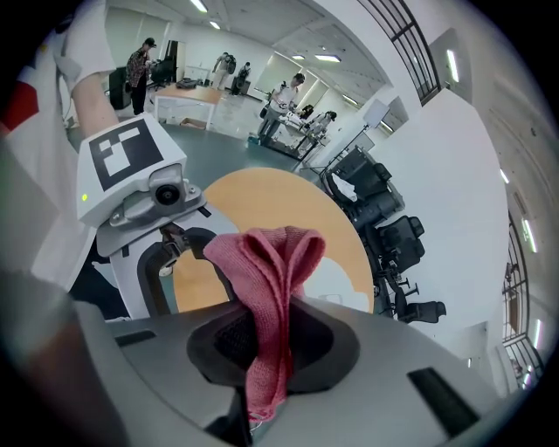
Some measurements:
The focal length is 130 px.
> Locate any table with one point.
(261, 196)
> Would the point at (396, 202) be more than 3 ft from the camera in this shot?
yes
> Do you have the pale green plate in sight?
no
